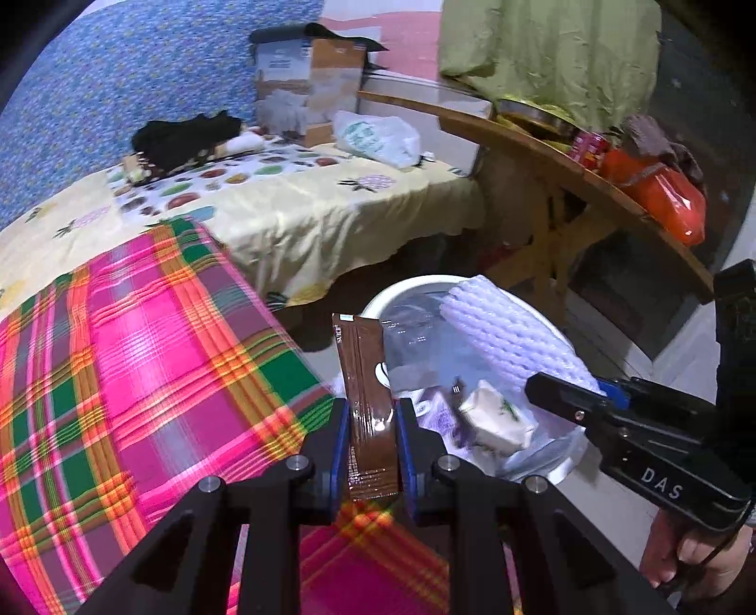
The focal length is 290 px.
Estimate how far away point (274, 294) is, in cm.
59.2
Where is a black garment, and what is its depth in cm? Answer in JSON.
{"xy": [184, 140], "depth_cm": 63.9}
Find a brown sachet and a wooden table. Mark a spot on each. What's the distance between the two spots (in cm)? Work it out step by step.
Brown sachet: at (365, 398), depth: about 11.9 cm
Wooden table: at (544, 147), depth: about 25.3 cm
Difference in the image plane: about 32.4 cm
Depth difference = 25.3 - 11.9 = 13.4 cm
Straight-line distance = sqrt(difference in the image plane^2 + depth difference^2) = sqrt(32.4^2 + 13.4^2) = 35.1 cm
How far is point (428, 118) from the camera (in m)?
0.914
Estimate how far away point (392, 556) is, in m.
0.131
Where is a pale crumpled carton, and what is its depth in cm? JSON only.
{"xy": [496, 421], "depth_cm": 26.5}
